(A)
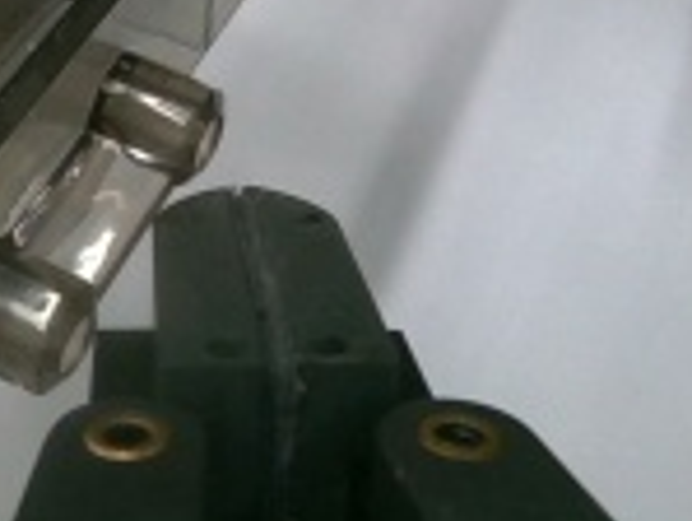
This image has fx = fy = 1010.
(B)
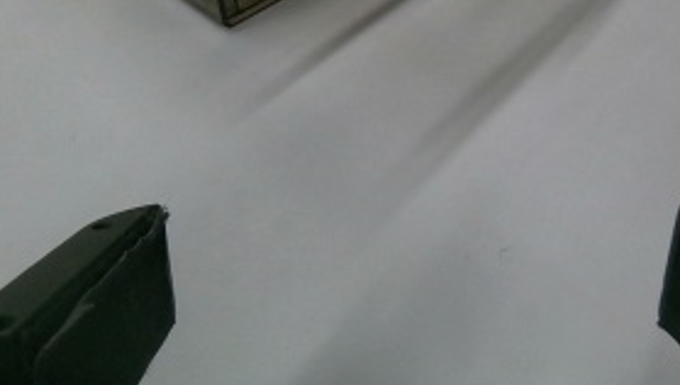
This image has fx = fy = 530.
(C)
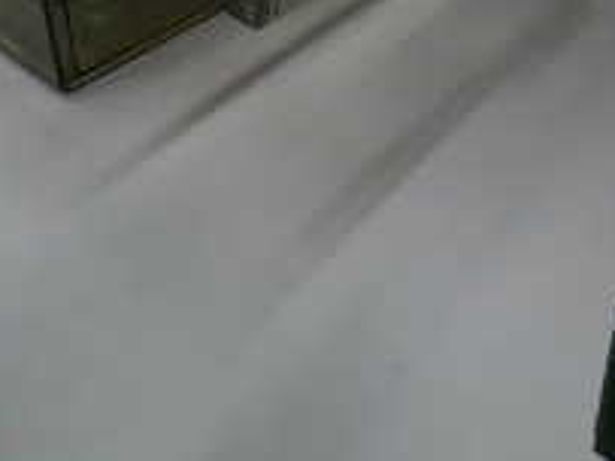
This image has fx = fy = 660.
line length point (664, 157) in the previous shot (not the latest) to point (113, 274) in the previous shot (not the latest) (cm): 19
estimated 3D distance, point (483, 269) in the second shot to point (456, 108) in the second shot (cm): 7
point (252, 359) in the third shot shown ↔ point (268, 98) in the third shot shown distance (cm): 11
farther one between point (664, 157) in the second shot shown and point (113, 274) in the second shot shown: point (664, 157) in the second shot shown
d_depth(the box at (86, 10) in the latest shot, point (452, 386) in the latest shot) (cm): 4
